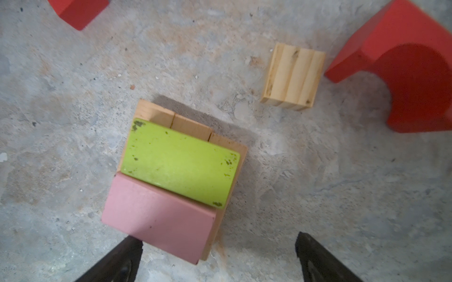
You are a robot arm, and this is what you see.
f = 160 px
From the camera's view, which side of the small tan block at 295,66 should you push, left or right, to slide it away from the pink brick at 163,218? Answer: Left.
Suppose I mirror this picture across its horizontal axis. Would the small tan block at 295,66 then appear on the left or right? Answer: Right.
